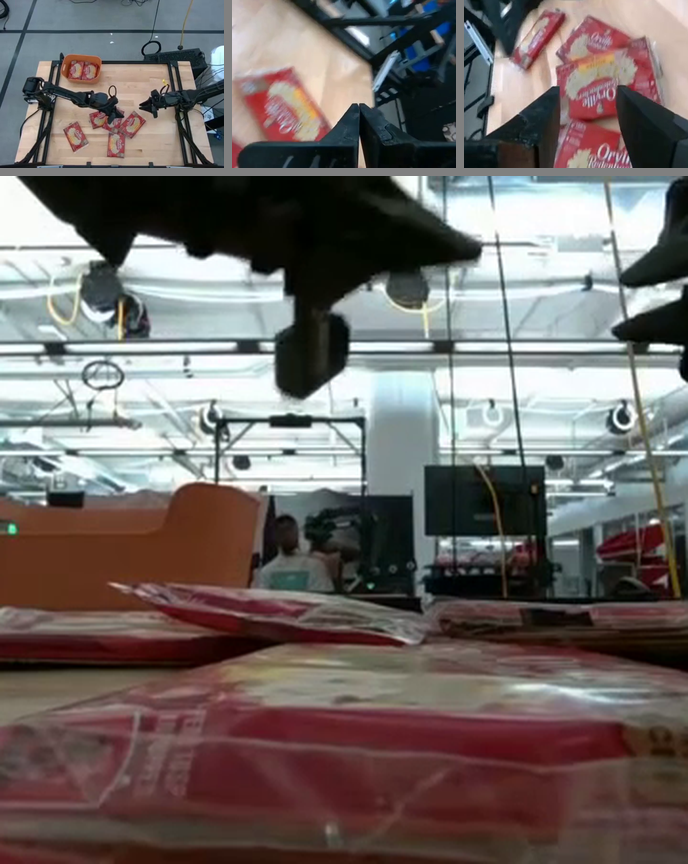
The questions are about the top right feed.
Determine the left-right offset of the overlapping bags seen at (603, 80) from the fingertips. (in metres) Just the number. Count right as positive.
0.042
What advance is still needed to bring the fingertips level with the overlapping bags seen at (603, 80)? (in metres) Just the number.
0.189
